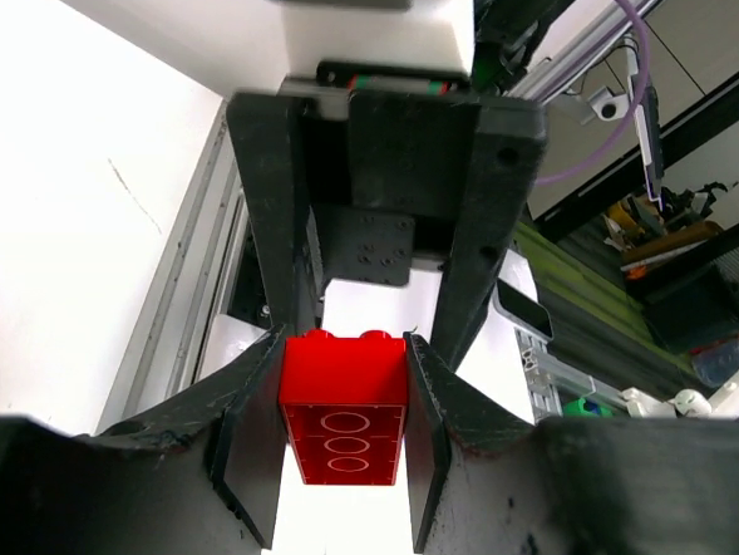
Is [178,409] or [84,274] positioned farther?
[84,274]

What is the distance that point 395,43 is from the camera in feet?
0.494

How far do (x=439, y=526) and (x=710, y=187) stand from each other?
4776mm

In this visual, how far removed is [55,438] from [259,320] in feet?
1.597

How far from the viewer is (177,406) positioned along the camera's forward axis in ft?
0.282

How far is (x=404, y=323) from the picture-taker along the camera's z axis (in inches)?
26.53

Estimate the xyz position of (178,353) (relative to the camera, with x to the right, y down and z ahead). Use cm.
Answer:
(-17.9, 7.1, 45.9)

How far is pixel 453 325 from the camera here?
0.555 ft

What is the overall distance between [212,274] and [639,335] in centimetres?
395.0

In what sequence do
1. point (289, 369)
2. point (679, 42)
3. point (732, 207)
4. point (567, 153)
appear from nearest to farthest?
point (289, 369) < point (679, 42) < point (567, 153) < point (732, 207)

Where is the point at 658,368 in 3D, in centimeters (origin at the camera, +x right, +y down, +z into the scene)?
(215.3, 67.9, 364.5)

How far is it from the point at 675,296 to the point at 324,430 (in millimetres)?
4538

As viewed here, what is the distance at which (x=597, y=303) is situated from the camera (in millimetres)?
3582

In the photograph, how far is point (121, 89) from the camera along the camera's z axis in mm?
582

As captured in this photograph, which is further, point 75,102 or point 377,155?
point 75,102

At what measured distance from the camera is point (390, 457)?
0.496ft

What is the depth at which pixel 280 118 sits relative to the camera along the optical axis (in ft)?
0.484

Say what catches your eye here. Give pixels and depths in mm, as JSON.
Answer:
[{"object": "red brick", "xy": [344, 408], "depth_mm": 123}]
